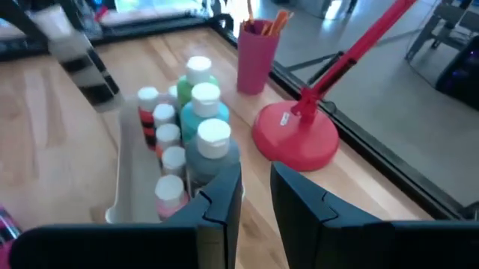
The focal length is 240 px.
Operator: A crop window is centered on the pink cup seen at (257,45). To re-center it on the pink paint bottle seen at (170,193), which way should it slide, right or left?
Robot: left
Operator: With x counting up from the image's left edge, would assigning the pink paint bottle seen at (170,193)'s x to the pink cup by mistake give an x that is too small or too large?
Robot: too small
Operator: When handing tools across in bottom-to-top image order, which of the pink cup or the pink paint bottle seen at (170,193) passes over first?
Robot: the pink paint bottle
